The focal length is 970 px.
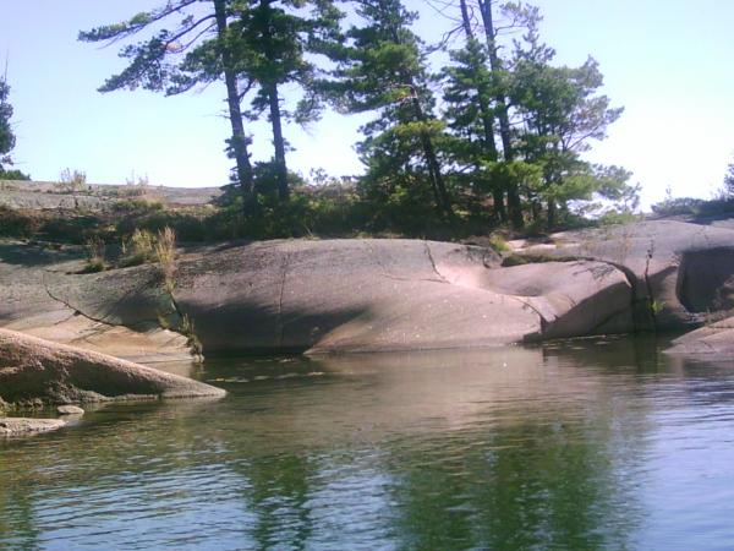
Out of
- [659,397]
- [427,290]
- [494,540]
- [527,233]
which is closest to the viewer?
[494,540]

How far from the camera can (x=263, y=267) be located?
71.0 feet

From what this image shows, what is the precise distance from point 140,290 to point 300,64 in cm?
908

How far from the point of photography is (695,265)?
21.6 meters

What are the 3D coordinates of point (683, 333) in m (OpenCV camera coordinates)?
(6.63, 1.22, 20.41)

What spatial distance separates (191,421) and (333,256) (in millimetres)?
11356

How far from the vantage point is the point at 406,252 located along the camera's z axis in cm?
2164

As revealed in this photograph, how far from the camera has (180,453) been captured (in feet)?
28.4

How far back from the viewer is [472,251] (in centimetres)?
2248

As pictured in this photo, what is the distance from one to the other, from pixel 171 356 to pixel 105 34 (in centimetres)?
1113

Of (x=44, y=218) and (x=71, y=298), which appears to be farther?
(x=44, y=218)

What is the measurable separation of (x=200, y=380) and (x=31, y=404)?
3.76m

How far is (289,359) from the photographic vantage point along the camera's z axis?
18.8 metres

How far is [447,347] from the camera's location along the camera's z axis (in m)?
18.8

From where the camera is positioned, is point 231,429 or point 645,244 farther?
point 645,244

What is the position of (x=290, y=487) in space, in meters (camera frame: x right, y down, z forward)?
(-0.55, 1.54, 7.07)

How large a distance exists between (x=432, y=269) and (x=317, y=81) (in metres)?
8.40

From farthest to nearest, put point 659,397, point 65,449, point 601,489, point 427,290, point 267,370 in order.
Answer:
point 427,290
point 267,370
point 659,397
point 65,449
point 601,489

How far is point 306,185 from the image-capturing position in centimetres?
3023

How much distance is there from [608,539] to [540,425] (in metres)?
3.70

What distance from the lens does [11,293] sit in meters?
21.8

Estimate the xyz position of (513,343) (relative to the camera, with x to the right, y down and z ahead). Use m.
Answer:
(2.85, 1.32, 18.97)
